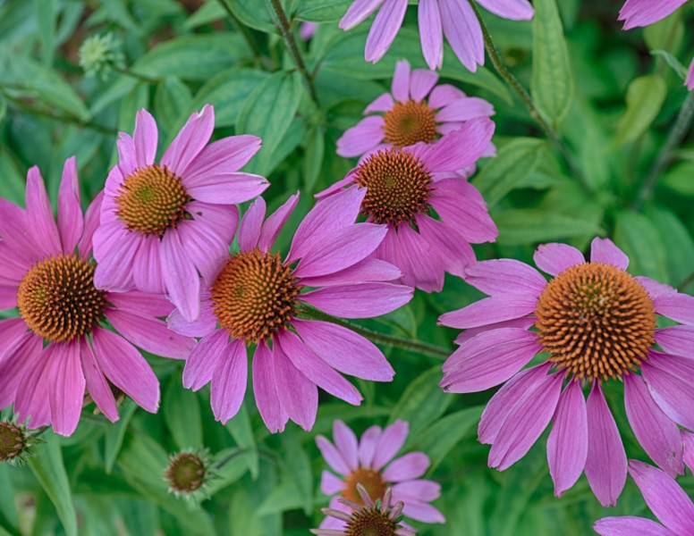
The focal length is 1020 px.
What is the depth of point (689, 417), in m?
0.27
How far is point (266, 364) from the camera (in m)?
0.28
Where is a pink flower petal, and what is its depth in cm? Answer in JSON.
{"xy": [604, 450], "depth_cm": 27.3}
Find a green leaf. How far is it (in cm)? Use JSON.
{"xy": [192, 56], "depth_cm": 42.0}
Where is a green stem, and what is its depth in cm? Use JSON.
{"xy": [378, 336], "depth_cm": 31.2}
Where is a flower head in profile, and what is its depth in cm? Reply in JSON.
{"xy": [285, 309], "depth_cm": 28.4}
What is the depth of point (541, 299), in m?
0.28
